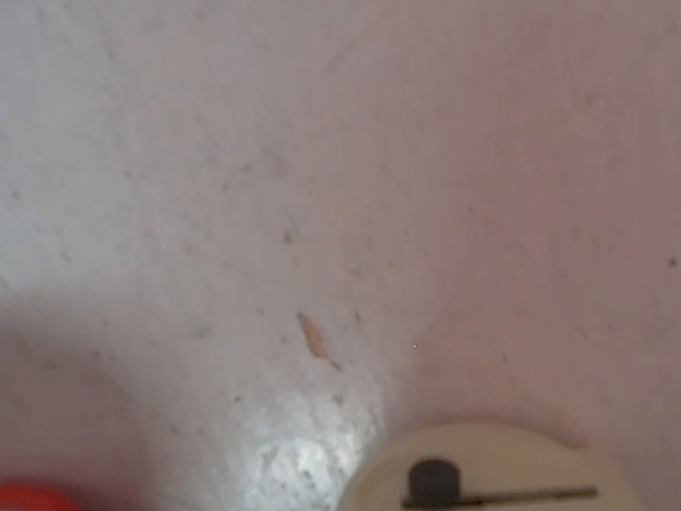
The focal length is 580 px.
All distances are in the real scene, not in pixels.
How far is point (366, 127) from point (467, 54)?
0.048 feet

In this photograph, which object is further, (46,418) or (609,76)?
(46,418)

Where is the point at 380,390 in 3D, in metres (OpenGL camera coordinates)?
(0.006, -0.018, -0.083)

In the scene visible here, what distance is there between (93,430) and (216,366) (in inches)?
0.95

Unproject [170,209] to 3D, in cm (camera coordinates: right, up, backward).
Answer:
(-2.1, 0.5, -8.4)

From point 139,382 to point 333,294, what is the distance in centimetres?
3.3

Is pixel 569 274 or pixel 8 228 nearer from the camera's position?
pixel 569 274

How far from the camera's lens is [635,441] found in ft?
0.24

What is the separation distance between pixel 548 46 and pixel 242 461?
0.231 feet

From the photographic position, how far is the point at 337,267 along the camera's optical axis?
8.0cm

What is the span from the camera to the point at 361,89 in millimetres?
72

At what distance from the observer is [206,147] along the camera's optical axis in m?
0.08

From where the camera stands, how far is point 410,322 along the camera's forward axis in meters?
0.08

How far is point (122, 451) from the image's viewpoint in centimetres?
9.9

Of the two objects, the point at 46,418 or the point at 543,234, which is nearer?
the point at 543,234

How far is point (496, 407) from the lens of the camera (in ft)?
0.26

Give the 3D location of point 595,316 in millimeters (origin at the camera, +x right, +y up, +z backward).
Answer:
(33, -7, -71)

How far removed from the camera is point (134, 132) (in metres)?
0.08

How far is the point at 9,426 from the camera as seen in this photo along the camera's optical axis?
103mm

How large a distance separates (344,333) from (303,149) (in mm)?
24
